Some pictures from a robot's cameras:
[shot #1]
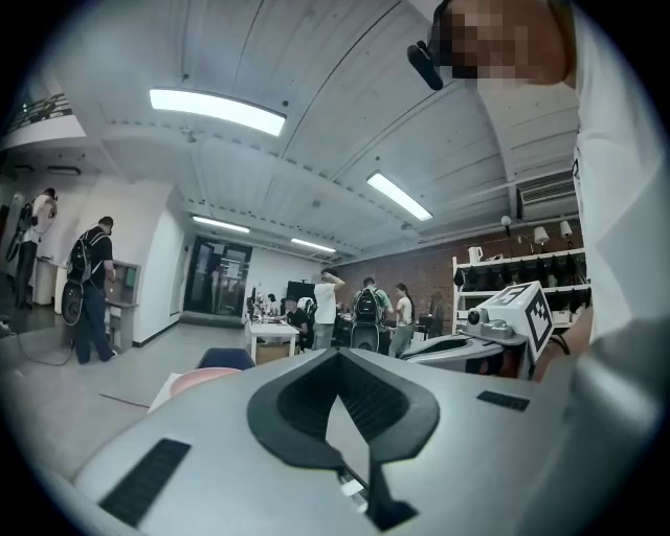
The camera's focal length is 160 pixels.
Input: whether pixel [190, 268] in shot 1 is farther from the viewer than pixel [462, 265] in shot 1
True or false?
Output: true
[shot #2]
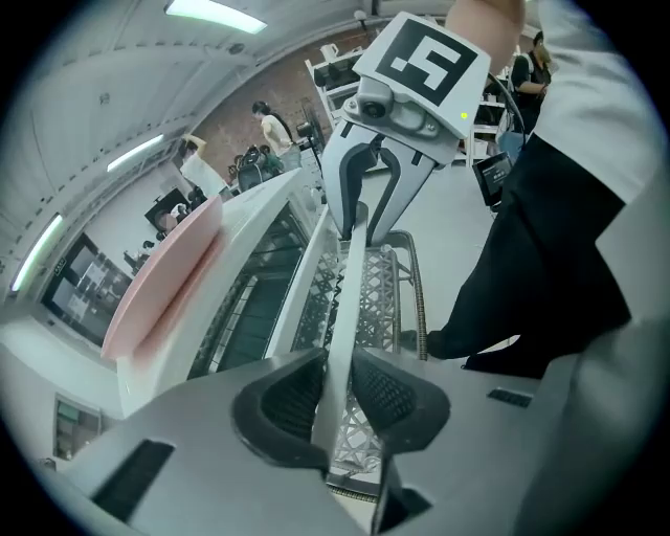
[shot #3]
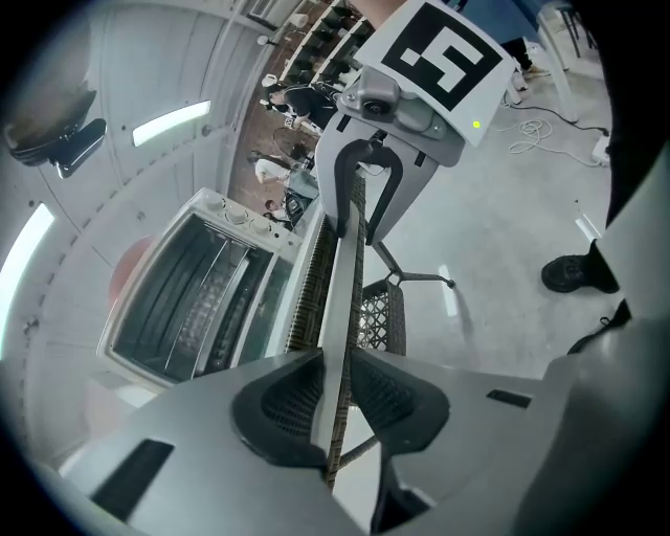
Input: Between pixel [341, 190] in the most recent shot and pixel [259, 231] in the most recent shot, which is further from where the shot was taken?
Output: pixel [259, 231] in the most recent shot
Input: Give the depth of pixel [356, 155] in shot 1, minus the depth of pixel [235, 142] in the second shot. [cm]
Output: -91
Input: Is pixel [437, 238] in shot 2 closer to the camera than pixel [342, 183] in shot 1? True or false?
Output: true
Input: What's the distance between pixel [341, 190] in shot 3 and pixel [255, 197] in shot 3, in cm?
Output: 458
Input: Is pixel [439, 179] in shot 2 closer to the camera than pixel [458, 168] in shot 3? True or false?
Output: false
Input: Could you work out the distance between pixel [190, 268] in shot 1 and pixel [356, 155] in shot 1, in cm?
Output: 538
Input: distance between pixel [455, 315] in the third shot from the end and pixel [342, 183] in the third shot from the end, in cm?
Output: 264
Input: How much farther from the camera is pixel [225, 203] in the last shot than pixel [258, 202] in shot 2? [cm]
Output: 12
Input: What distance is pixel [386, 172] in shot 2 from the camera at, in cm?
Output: 242
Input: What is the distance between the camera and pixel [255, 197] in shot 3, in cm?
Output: 373
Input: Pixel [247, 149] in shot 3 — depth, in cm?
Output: 271
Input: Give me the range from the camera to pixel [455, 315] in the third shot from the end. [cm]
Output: 199
